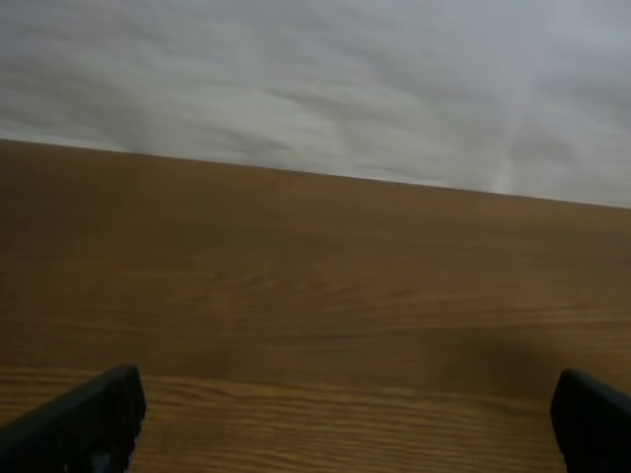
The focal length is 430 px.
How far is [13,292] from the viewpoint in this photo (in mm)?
369

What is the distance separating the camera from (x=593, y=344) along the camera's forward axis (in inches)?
14.46

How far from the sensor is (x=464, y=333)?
0.368 metres

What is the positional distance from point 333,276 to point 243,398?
16.0cm

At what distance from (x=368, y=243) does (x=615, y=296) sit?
0.272 m

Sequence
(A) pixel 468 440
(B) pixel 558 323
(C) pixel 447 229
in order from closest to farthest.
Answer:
(A) pixel 468 440 → (B) pixel 558 323 → (C) pixel 447 229

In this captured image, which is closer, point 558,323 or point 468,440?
point 468,440

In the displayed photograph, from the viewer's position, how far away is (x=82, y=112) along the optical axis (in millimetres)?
594

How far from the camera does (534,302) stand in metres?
0.414

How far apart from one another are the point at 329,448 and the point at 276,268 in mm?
193

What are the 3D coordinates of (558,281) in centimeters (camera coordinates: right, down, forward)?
(26.7, 5.0, 44.9)

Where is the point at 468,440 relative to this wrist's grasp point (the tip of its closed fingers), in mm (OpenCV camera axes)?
(97, 102, 184)

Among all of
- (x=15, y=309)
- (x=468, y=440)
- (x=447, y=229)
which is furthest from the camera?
(x=447, y=229)

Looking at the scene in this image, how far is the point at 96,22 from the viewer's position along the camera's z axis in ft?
1.749

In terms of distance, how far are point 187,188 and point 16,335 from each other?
268 mm

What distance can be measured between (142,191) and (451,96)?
421 millimetres

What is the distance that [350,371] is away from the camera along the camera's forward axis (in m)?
0.324

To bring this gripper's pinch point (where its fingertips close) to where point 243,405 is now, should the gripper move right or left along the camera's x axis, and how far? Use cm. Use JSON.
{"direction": "left", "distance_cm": 5.5}

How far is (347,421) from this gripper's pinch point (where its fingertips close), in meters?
0.212

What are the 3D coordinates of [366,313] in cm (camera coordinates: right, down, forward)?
(4.6, 6.9, 38.0)

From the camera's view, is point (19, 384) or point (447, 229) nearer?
point (19, 384)

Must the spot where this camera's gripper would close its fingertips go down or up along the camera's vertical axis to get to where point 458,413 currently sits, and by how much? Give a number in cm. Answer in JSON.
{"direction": "down", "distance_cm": 9.1}

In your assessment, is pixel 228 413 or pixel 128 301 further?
pixel 128 301

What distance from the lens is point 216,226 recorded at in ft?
1.581

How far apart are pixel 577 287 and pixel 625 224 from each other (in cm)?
23.3

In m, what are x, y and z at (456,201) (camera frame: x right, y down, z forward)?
(0.204, -0.050, 0.601)

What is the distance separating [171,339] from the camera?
338mm
